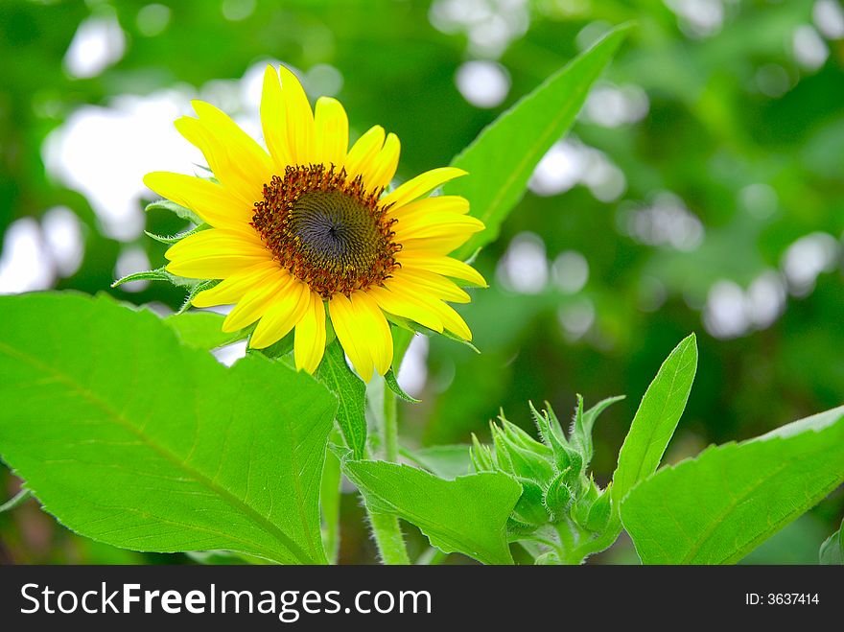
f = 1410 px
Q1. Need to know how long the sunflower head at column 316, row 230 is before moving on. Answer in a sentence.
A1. The estimate for the length of the sunflower head at column 316, row 230 is 11.9 cm.

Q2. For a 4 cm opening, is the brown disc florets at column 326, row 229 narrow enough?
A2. no

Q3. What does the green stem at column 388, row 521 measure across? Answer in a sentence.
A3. The green stem at column 388, row 521 has a width of 1.0 cm.

